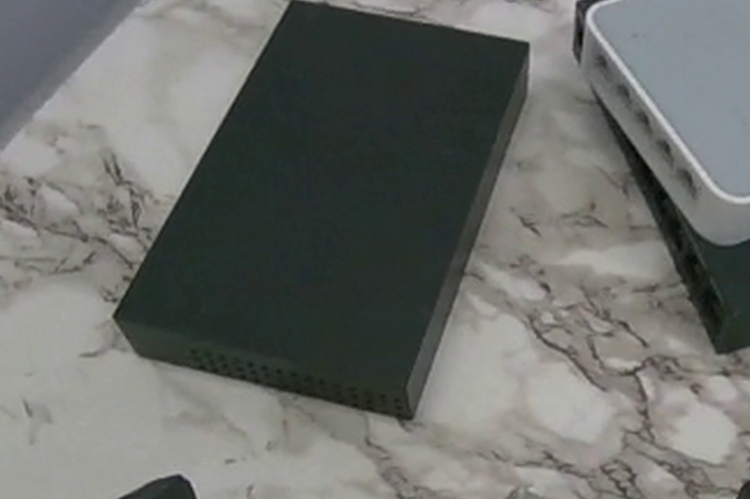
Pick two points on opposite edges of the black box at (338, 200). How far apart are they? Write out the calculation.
Physical size ~ 10.1 cm
Edge pixels: (205, 154), (471, 247)
Size in the image = sqrt((471 - 205)**2 + (247 - 154)**2) = 282 px
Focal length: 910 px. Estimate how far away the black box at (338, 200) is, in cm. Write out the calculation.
Depth = focal length * physical size / size in the image = 910 * 10.1 / 282 = 32.6 cm
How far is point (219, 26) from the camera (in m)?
0.391
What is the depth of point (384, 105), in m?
0.334
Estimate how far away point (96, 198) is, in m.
0.345
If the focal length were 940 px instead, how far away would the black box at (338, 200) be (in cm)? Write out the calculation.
Depth = focal length * physical size / size in the image = 940 * 10.1 / 282 = 33.7 cm
